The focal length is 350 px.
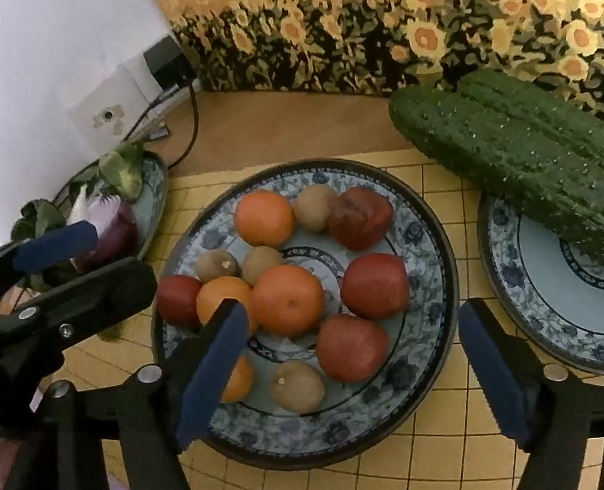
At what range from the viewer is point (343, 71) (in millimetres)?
251

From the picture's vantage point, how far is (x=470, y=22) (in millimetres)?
159

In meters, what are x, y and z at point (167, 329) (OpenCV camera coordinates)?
(-0.084, 0.052, 0.198)

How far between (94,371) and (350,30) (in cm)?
32.4

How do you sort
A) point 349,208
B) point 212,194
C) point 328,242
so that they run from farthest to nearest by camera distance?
point 212,194, point 328,242, point 349,208

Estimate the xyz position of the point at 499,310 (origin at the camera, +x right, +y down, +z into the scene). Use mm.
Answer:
(93, 34, 145)

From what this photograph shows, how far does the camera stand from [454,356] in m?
0.144

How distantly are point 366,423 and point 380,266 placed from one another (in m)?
0.070

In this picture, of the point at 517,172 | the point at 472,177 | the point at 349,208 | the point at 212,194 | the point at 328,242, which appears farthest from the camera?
the point at 212,194

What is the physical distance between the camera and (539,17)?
12.8 cm

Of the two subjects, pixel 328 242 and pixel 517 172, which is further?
pixel 328 242

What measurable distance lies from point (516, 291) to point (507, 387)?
3.48 inches

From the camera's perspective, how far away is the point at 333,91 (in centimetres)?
27.7

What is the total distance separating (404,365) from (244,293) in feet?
0.275

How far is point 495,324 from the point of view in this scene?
0.083 meters

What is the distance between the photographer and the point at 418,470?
12.5 cm

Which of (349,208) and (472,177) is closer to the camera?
(472,177)

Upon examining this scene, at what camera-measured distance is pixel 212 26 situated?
0.275 meters

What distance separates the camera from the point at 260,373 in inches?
6.81

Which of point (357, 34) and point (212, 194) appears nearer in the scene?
point (357, 34)

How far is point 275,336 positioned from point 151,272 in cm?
8.6

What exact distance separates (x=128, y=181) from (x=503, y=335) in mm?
304

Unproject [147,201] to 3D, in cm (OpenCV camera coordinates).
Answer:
(-14.0, -3.6, 28.7)
